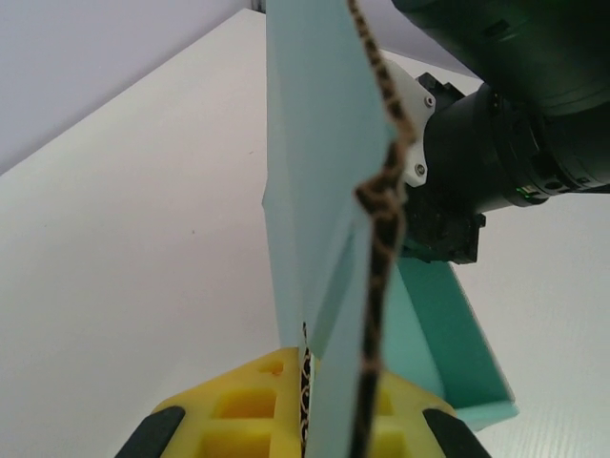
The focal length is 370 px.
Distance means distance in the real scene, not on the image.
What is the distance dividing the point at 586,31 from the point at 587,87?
0.070ft

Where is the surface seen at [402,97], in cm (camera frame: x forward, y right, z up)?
(17.6, 4.8, 6.2)

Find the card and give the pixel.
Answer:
(315,143)

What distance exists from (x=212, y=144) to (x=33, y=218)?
213 mm

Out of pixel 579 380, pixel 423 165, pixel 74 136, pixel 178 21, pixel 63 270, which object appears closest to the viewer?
pixel 423 165

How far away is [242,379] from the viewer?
0.244ft

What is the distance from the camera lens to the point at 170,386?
0.301 metres

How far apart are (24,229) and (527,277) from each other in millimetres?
518

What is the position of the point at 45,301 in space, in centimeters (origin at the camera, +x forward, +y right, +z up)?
(34.2, -23.7, -6.6)

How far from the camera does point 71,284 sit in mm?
352

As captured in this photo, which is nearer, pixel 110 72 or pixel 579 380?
pixel 579 380

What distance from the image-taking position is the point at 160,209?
16.09 inches

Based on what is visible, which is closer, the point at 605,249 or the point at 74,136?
the point at 605,249

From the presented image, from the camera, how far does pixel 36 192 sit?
0.419m

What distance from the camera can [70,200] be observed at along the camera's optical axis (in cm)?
41.3

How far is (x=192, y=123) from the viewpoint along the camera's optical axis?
0.496 m

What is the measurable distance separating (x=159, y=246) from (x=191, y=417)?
13.51 inches

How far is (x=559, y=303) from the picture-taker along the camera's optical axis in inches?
13.84
